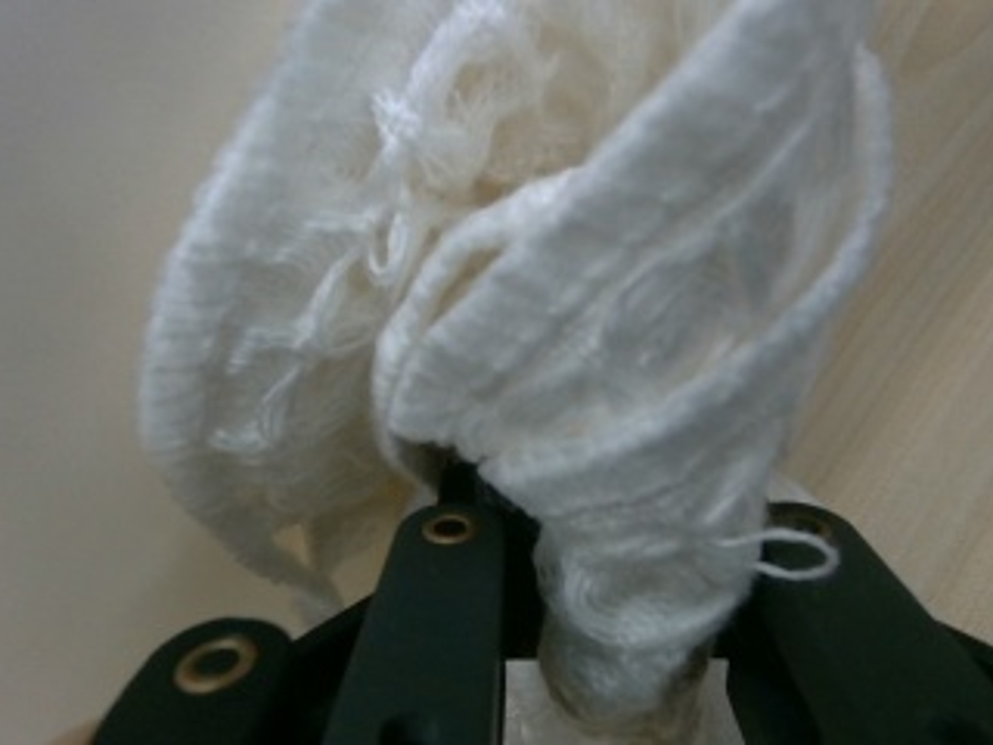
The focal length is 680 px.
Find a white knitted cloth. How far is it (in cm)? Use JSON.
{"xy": [513, 268], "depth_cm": 5.9}
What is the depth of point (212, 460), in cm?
8.5
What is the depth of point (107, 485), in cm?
21.2
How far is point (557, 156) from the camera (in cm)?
6.9
